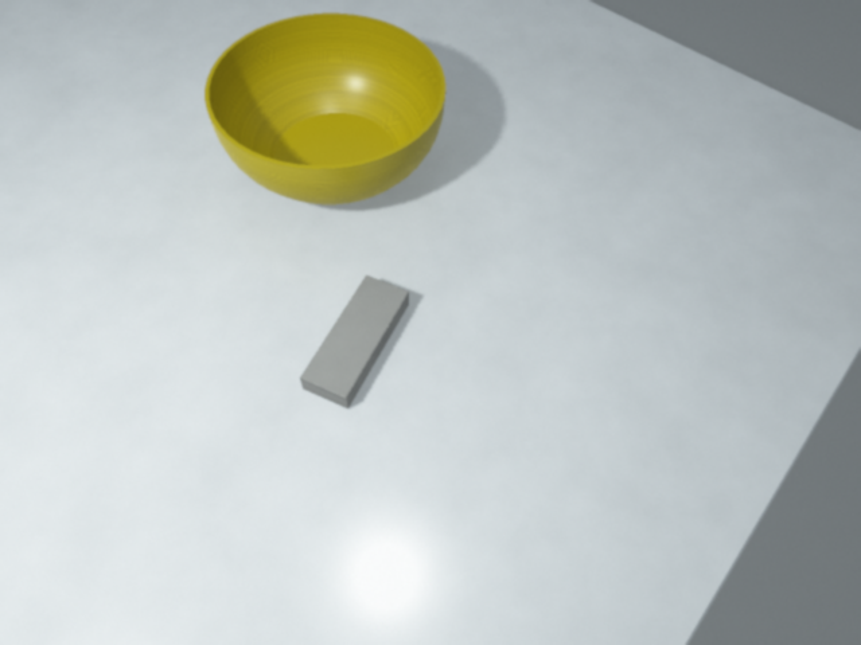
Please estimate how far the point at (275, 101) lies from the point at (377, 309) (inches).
10.9 inches
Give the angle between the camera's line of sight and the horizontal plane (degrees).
57 degrees
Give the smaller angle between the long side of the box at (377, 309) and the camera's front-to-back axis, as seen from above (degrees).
22 degrees
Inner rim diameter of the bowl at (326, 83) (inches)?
8.2 inches
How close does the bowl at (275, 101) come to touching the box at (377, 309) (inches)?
2.8 inches
